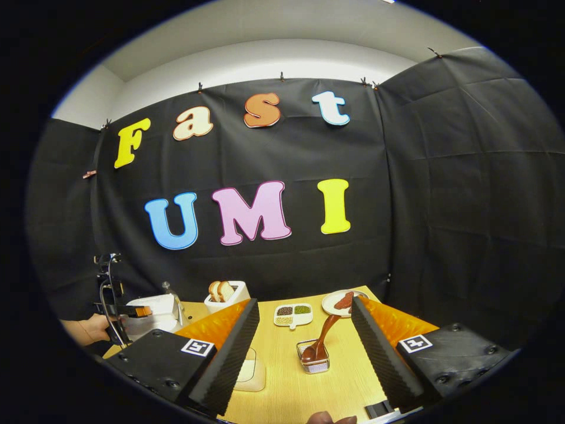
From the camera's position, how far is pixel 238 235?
883mm

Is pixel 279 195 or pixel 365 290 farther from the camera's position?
pixel 279 195

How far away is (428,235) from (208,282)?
1138mm

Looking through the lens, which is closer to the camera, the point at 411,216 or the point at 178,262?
the point at 411,216

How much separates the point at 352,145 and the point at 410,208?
48.2 centimetres

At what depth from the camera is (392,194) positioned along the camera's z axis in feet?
2.934

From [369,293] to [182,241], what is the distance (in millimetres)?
939

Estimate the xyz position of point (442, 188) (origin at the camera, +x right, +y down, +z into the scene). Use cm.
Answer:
(68.7, -12.2, 59.6)

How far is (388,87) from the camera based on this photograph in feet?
2.470

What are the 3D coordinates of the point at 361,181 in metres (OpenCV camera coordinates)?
(0.402, -0.183, 0.896)

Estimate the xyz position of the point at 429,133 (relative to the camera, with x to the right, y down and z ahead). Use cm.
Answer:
(66.6, -42.7, 60.4)

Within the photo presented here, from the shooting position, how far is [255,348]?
1.535ft

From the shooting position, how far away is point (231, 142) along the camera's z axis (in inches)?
34.01

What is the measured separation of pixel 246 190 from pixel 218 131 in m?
0.398

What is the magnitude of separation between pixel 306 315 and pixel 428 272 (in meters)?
0.624

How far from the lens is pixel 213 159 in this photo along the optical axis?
0.867 metres

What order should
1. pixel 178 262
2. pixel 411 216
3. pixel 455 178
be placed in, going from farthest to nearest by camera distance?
pixel 178 262 → pixel 411 216 → pixel 455 178

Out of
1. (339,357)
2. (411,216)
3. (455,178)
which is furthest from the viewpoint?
(411,216)

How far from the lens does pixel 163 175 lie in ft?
2.802

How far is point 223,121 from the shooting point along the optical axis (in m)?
0.856

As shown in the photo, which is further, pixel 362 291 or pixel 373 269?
pixel 373 269

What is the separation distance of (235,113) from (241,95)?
5.90 inches

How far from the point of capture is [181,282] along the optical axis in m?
0.878
